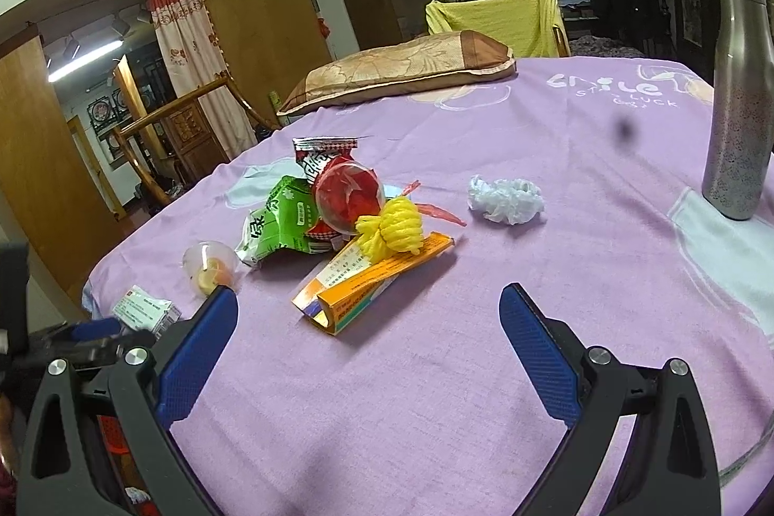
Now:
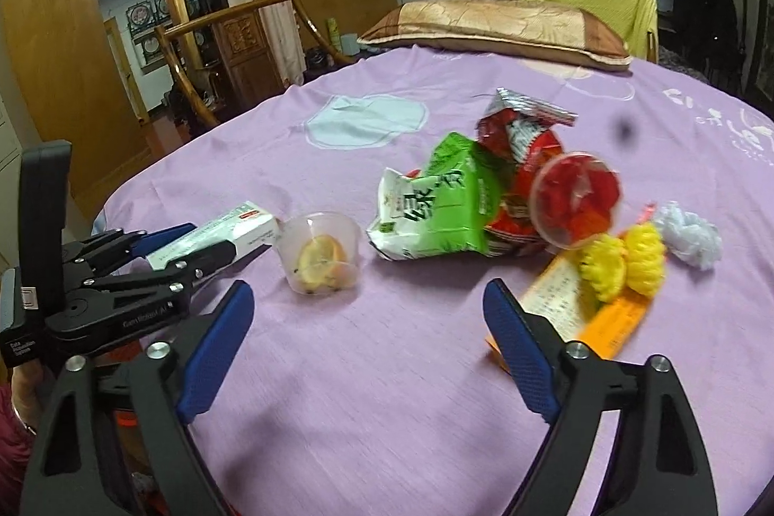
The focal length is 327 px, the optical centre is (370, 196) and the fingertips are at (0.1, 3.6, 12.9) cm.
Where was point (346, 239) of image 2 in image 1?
[225, 258]
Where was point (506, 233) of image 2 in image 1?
[316, 234]
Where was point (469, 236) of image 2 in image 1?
[281, 238]
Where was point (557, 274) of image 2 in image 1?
[351, 254]
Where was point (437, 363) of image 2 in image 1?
[274, 325]
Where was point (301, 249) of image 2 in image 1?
[198, 268]
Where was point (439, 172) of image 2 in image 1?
[268, 204]
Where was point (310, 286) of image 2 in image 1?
[206, 290]
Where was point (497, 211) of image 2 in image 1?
[316, 222]
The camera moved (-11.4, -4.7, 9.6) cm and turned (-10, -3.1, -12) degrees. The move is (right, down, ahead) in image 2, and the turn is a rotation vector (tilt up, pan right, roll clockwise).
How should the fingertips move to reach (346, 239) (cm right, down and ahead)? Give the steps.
In image 1: (225, 258)
Lens distortion: too large to triangulate
Depth by eye: about 19.5 cm
Right of the camera = (x - centre x) * depth / focal length = (346 - 370) * 19.5 / 327 = -1.4 cm
Down from the camera = (y - centre y) * depth / focal length = (239 - 196) * 19.5 / 327 = 2.6 cm
From the fingertips = (right, down, depth) - fingertips = (-1.4, 2.6, 19.5) - (0.1, 3.6, 12.9) = (-1.5, -1.0, 6.6) cm
Would closing now pinch that exact spot? no
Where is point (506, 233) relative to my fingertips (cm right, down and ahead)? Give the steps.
In image 1: (316, 234)
Lens distortion: small
Corrected for the turn = (316, 234) rotated by (10, 3.1, 12) degrees = (333, 167)
Disparity in x = 333 - 506 = -173 px
Pixels from centre = 333 - 370 = -37 px
Depth = (focal length * move right - pixels from centre * move ahead) / disparity = (327 * (-11.4) - (-37) * 9.6) / (-173) = (-3727.8 - (-355.2)) / (-173) = -3372.6 / (-173) = 19.5 cm
Right of the camera: about 8.6 cm
Down from the camera: about 2.4 cm
From the fingertips = (right, down, depth) - fingertips = (8.6, 2.4, 19.5) - (0.1, 3.6, 12.9) = (8.5, -1.2, 6.6) cm
Would closing now pinch that exact spot? no
